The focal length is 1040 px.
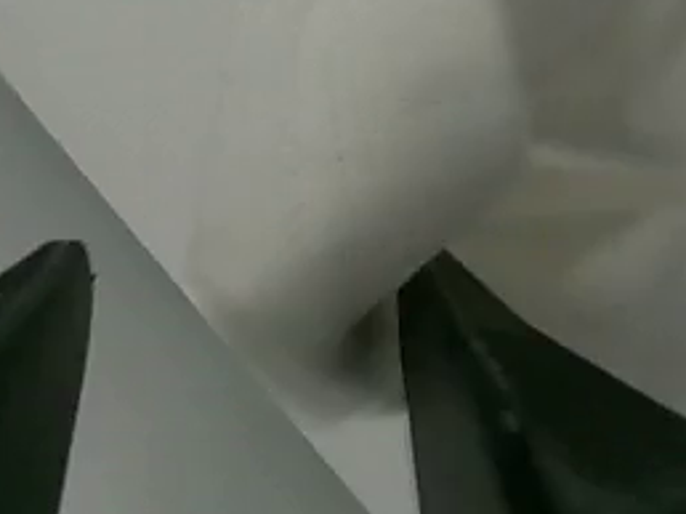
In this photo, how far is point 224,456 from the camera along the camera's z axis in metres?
0.587

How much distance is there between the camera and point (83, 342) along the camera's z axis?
0.476 feet

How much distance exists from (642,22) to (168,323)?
0.404m

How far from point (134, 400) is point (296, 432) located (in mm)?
94

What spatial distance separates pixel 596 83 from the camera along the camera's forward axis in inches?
11.59

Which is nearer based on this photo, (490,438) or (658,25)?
(490,438)

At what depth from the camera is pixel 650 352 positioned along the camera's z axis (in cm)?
31.4

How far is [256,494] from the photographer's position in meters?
0.580

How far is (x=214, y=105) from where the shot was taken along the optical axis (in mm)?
435

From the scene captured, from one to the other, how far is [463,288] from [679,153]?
0.188 m

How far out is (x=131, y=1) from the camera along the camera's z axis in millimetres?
450

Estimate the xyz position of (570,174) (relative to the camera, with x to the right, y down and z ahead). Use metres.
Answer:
(0.066, -0.024, 0.306)

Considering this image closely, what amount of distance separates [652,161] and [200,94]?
21.3 cm

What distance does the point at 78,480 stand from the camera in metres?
0.554

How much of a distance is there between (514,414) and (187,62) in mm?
374

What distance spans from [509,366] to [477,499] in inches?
0.54

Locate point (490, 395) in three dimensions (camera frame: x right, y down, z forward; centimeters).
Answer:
(1.2, 1.2, 9.1)

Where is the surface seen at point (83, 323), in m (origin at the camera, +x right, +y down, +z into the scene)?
(-0.036, 0.009, 0.143)

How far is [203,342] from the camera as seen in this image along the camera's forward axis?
0.623m
